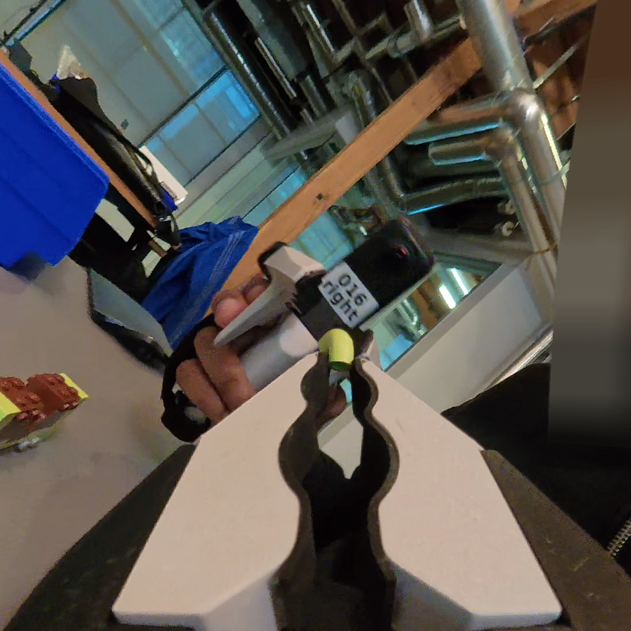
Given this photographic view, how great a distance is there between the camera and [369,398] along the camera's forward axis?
0.372 feet

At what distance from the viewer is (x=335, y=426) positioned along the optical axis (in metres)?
3.156

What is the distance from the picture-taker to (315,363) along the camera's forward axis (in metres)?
0.124

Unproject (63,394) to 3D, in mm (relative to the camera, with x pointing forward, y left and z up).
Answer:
(205, 109, -38)

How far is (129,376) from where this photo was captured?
1.345ft

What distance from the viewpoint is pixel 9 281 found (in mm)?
370

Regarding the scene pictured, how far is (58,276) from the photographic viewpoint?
1.610ft

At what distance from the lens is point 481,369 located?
132.08 inches

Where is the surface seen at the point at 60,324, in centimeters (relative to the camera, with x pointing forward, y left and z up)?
(38.0, 19.9, -1.4)

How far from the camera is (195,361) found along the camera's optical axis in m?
0.275

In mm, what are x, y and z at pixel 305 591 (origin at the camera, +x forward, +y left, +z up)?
(64, 2, -44)

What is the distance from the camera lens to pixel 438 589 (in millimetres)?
59
